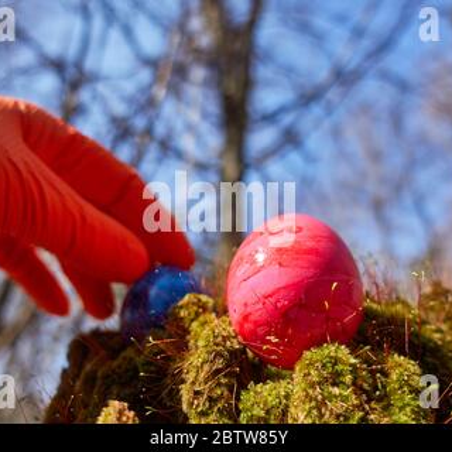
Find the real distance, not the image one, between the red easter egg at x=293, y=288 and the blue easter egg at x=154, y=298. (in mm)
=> 85
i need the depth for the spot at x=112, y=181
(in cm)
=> 38.2
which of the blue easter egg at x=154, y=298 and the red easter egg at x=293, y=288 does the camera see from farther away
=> blue easter egg
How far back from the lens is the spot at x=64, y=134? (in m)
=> 0.377
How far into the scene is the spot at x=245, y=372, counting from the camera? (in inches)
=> 11.7
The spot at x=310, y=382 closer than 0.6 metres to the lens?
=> yes
